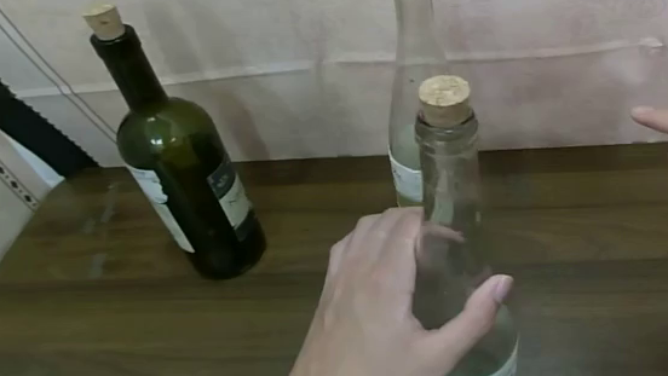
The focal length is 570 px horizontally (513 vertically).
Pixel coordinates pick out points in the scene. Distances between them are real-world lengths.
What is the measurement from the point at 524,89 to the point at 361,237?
29.7 centimetres

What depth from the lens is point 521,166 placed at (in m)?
0.638

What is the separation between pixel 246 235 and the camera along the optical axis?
58.6 cm

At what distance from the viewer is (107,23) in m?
0.401

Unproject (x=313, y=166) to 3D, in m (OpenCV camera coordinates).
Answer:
(-0.023, -0.029, 0.701)

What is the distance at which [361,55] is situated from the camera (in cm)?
56.2

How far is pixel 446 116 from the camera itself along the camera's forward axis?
23.6 centimetres

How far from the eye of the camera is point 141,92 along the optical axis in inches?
18.17

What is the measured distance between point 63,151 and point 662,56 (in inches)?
26.67

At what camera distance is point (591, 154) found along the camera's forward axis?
0.624 meters

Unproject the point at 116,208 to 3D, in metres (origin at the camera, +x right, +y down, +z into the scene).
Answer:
(-0.242, 0.021, 0.714)

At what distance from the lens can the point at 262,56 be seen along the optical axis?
0.560 m

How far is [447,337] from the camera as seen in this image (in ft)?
1.024

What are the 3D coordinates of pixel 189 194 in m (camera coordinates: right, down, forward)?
(-0.120, 0.003, 0.520)
